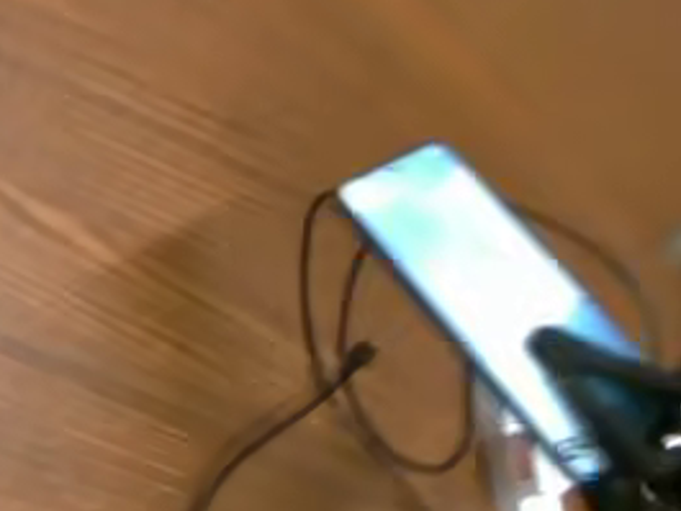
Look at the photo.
In this picture, how far from the camera is the spot at [242, 11]? Reply in plain English. -> The range from the camera to the spot at [242, 11] is 22.3 inches.
Figure out whether the spot at [3, 204] or the spot at [119, 98] is nearer the camera. Reply in plain English. -> In the depth comparison of the spot at [119, 98] and the spot at [3, 204], the closer one is the spot at [3, 204].
The spot at [137, 496] vs the spot at [291, 137]: is the first one nearer the camera? Return a boolean. -> True
